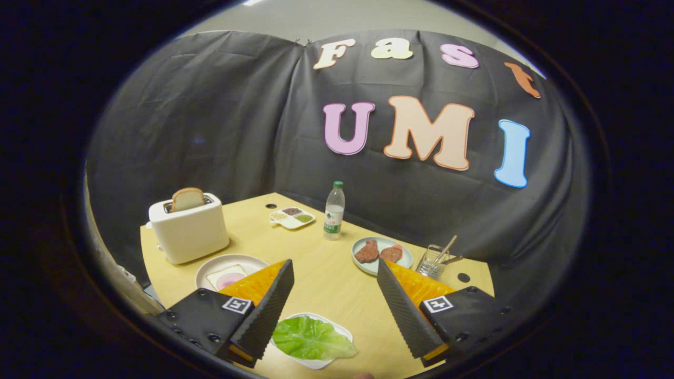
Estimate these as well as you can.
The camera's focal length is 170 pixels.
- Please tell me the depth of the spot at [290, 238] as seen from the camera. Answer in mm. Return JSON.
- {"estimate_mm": 574}
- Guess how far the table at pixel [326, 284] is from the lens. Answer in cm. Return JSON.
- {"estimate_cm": 39.2}
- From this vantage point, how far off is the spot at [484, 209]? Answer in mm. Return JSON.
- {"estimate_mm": 514}
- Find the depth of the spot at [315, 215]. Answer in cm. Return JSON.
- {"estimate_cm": 77.9}
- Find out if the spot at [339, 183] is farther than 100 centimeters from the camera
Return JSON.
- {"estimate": false}
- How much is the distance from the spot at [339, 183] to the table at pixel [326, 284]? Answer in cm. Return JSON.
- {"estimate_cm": 34.9}
